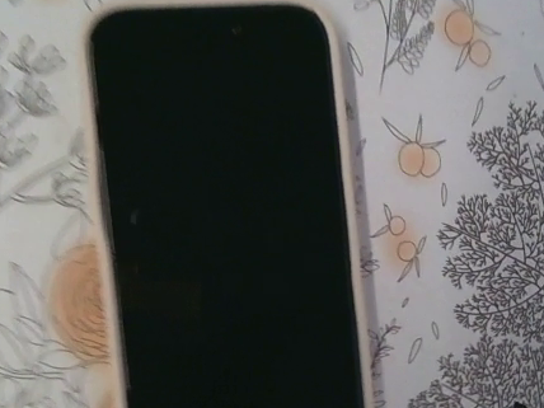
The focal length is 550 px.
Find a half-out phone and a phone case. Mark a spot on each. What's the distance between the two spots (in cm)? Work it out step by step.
Half-out phone: pixel (220, 154), depth ≈ 16.0 cm
Phone case: pixel (160, 4), depth ≈ 16.4 cm
Offset across the image ≈ 5.0 cm
Depth offset = 16.4 - 16.0 = 0.4 cm
Total distance = sqrt(offset across the image^2 + depth offset^2) = sqrt(5.0^2 + 0.4^2) = 5.0 cm
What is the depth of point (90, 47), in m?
0.151
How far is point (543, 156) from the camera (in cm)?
18.8
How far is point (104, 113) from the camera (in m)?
0.153
